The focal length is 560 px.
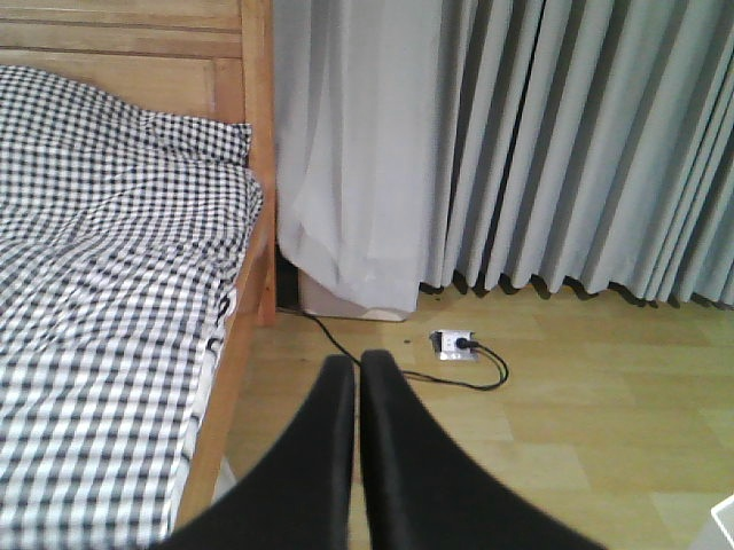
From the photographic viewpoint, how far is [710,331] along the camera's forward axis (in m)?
1.764

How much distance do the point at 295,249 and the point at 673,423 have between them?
3.448 ft

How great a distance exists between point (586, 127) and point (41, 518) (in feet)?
5.080

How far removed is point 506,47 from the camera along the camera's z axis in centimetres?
150.5

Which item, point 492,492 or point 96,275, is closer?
point 492,492

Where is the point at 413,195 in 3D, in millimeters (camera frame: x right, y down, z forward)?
(157, -151, 1518)

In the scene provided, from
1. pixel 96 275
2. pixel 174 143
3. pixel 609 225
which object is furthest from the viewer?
pixel 609 225

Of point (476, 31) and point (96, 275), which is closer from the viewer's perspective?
point (96, 275)

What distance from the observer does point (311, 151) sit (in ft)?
4.874

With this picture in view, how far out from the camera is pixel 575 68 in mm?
1496

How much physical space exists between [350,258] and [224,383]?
0.680 meters

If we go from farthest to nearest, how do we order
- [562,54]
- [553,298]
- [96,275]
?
[553,298], [562,54], [96,275]

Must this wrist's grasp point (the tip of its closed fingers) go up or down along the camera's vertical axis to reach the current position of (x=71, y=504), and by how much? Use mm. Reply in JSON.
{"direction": "down", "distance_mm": 209}

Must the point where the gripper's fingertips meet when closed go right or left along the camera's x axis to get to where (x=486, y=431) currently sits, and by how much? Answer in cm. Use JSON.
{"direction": "right", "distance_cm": 31.5}

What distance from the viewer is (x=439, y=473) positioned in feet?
0.245

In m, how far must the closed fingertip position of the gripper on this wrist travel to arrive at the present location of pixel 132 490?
0.531

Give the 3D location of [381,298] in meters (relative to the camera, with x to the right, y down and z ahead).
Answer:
(0.077, 0.134, 1.634)

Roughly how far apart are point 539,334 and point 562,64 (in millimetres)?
768

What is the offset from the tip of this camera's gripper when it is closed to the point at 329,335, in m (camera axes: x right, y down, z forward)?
(-0.072, 0.211, 1.521)

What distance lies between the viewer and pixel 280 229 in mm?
1523

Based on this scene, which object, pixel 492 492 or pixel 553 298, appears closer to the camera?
pixel 492 492

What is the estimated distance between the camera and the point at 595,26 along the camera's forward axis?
1450mm

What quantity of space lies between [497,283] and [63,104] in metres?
1.380

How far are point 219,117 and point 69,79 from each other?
1.093 ft

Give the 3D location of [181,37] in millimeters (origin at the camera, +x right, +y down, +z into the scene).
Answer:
(-382, -475, 1262)

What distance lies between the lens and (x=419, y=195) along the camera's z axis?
1.518 meters

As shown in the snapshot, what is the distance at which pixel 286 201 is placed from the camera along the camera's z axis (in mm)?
1509
